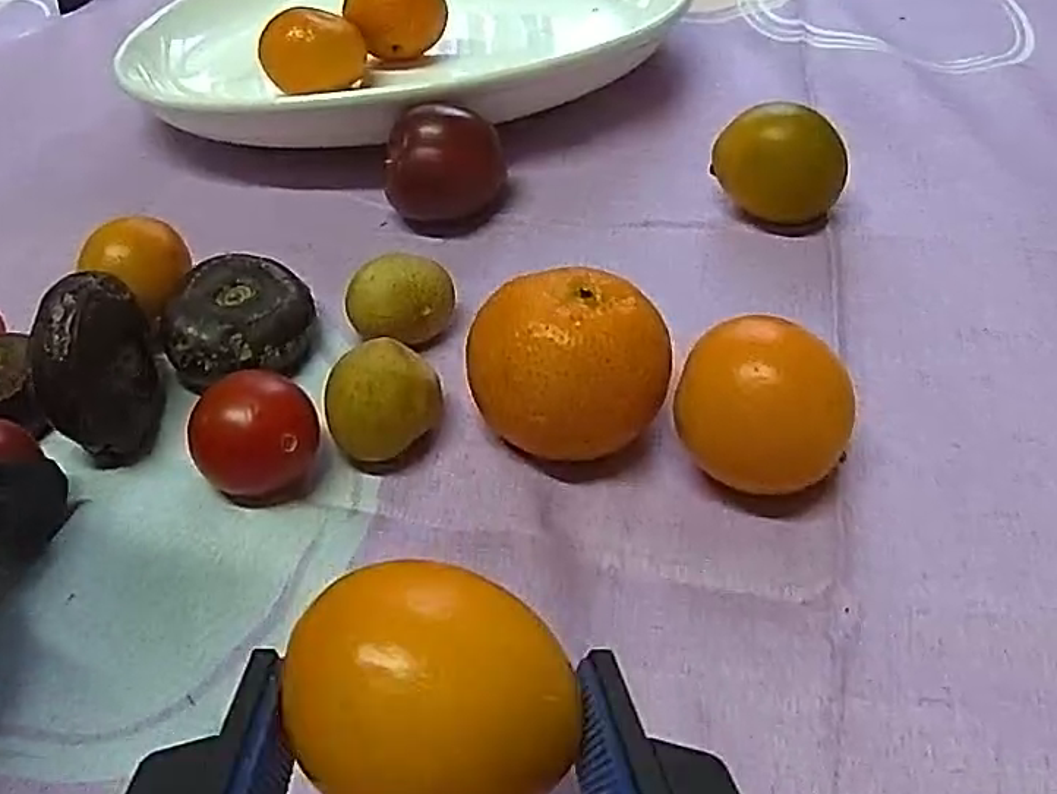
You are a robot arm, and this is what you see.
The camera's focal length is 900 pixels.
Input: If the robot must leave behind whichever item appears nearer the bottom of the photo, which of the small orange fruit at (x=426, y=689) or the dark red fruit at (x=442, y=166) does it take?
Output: The dark red fruit
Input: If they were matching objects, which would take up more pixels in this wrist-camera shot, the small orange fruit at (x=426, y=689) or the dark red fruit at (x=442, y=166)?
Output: The small orange fruit
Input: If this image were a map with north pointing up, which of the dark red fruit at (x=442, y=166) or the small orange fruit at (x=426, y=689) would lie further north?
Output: The dark red fruit
